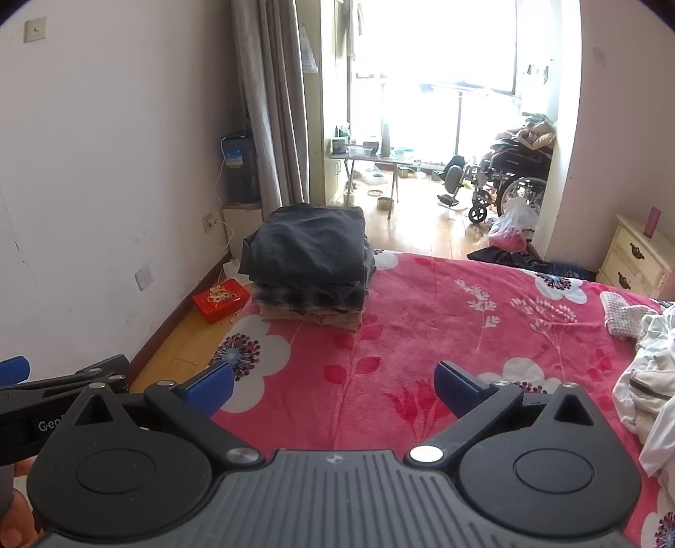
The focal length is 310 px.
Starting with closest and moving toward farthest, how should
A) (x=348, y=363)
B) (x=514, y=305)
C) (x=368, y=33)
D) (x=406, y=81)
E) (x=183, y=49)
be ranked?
(x=348, y=363) → (x=514, y=305) → (x=183, y=49) → (x=368, y=33) → (x=406, y=81)

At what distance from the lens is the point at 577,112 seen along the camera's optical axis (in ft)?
3.675

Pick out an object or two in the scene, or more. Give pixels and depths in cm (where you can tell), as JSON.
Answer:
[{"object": "pink floral bed", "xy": [422, 316], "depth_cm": 69.9}, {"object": "cream nightstand", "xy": [637, 257]}, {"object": "dark garment", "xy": [506, 256]}, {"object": "wheelchair", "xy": [506, 181], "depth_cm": 193.7}]

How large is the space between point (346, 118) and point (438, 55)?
131.7 cm

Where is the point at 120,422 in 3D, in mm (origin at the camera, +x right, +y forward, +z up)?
(-54, 59, -33)

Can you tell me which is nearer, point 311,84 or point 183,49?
point 183,49

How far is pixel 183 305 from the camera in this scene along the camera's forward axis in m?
1.413

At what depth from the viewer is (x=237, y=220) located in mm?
1642

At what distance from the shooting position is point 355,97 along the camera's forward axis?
243.2cm

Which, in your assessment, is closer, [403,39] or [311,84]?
[311,84]

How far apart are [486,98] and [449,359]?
3.170 meters

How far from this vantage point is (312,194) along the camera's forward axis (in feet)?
6.909

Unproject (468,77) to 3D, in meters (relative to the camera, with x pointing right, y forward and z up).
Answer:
(1.353, 2.472, 2.178)

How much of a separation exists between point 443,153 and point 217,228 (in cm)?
252.2

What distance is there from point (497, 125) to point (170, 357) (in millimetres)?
3475

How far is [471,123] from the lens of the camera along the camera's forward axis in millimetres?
2756

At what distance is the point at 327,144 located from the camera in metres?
1.997

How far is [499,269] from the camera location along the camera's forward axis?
0.845m
